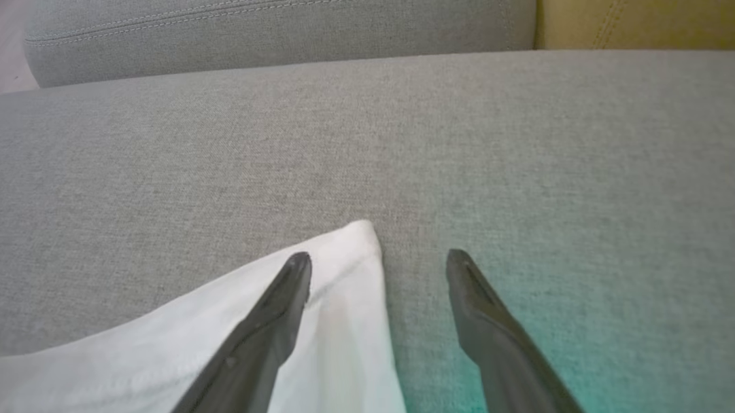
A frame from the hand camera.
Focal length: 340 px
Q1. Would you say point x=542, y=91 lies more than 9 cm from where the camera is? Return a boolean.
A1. true

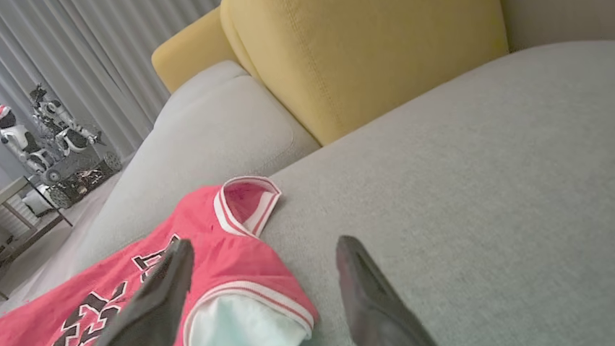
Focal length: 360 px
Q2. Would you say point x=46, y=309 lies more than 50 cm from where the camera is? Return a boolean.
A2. false

